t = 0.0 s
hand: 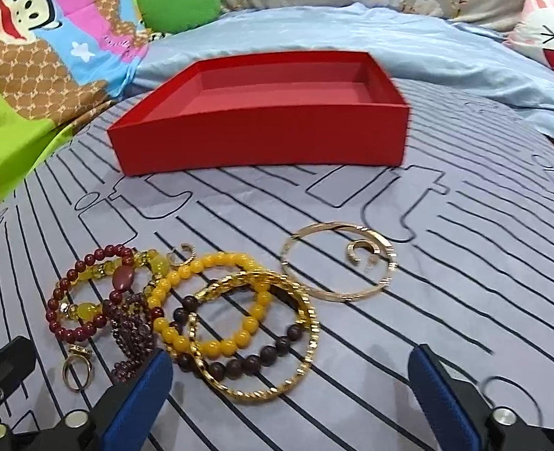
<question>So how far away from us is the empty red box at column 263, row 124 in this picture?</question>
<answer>21.9 centimeters</answer>
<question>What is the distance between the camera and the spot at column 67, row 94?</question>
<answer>46.3 centimeters</answer>
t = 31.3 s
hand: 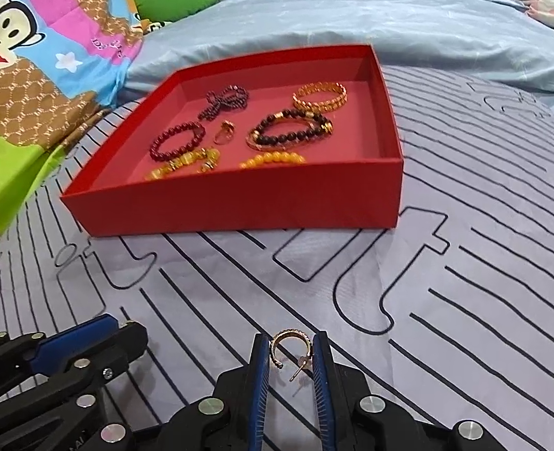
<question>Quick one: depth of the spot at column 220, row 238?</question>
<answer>20.9 centimeters</answer>
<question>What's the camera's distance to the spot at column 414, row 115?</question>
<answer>27.2 centimeters</answer>
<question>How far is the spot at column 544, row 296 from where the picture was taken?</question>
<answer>13.2 centimeters</answer>
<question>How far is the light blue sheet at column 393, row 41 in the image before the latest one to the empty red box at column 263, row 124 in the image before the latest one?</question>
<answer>52.8 centimeters</answer>
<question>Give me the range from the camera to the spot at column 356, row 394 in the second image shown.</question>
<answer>8.0 centimeters</answer>
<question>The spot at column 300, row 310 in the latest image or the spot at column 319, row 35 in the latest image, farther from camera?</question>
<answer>the spot at column 319, row 35 in the latest image</answer>
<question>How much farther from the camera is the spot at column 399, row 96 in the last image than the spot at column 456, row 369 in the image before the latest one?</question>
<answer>19.0 centimeters</answer>
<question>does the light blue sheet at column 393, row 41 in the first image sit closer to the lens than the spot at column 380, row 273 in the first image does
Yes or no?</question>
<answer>no</answer>
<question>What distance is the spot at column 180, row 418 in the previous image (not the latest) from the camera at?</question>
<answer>11.4 centimeters</answer>
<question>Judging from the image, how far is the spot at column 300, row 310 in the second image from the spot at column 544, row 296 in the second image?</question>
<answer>14.3 centimeters</answer>
